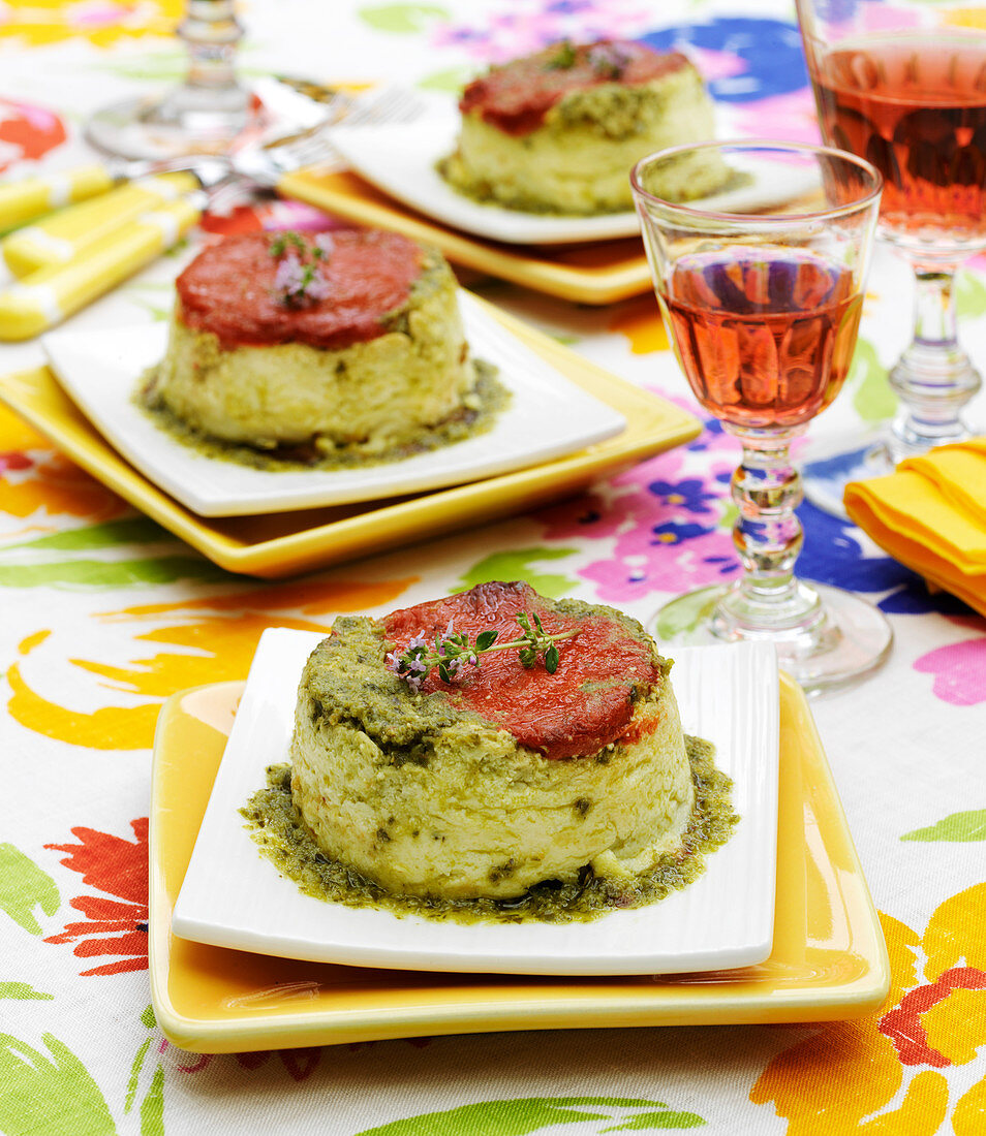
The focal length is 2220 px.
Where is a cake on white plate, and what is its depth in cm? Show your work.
Location: (489, 749)
Opposite edges: (291, 749), (683, 749)
Apparent span = 683 - 291 = 392 px
Actual span ≈ 8.7 cm
Depth = focal length × actual span / apparent span = 2220 × 8.7 / 392 = 49.3 cm
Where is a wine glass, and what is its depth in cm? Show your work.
Location: (767, 373)
Opposite edges: (748, 140), (812, 691)
Apparent span = √((812 - 748)² + (691 - 140)²) = 555 px
Actual span ≈ 14.9 cm
Depth = focal length × actual span / apparent span = 2220 × 14.9 / 555 = 59.6 cm
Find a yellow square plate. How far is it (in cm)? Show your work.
Location: (455, 1004)
Opposite edges: (154, 931), (882, 936)
Apparent span = √((882 - 154)² + (936 - 931)²) = 728 px
Actual span ≈ 15.4 cm
Depth = focal length × actual span / apparent span = 2220 × 15.4 / 728 = 47.0 cm
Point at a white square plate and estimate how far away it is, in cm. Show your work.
Location: (419, 942)
Opposite edges: (187, 874), (773, 838)
Apparent span = √((773 - 187)² + (874 - 838)²) = 587 px
Actual span ≈ 12.7 cm
Depth = focal length × actual span / apparent span = 2220 × 12.7 / 587 = 48.0 cm
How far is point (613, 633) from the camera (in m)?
0.519
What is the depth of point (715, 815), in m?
0.512
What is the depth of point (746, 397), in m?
0.597
